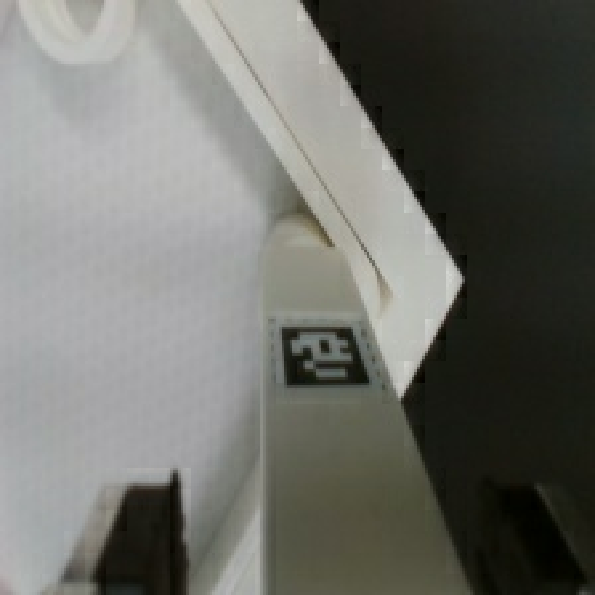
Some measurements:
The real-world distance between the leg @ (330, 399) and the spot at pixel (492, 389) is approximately 143 millimetres.
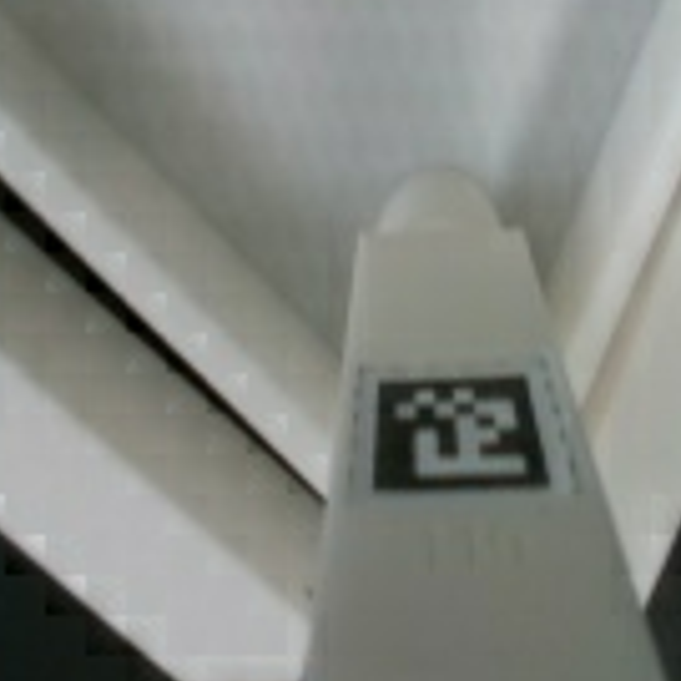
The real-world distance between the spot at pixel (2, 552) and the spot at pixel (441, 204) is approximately 117 millimetres.
